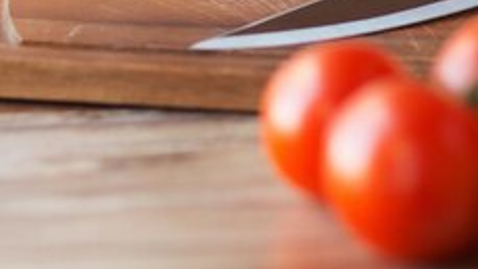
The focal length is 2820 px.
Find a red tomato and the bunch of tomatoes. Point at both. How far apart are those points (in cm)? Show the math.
Red tomato: pixel (410, 169), depth ≈ 92.9 cm
Bunch of tomatoes: pixel (449, 136), depth ≈ 93.7 cm
Difference across the image ≈ 1.7 cm
Depth difference = 93.7 - 92.9 = 0.8 cm
Total distance = √(difference across the image² + depth difference²) = √(1.7² + 0.8²) = 1.9 cm
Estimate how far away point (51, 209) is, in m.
1.015
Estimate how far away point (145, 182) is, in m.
1.038
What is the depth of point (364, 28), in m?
1.163
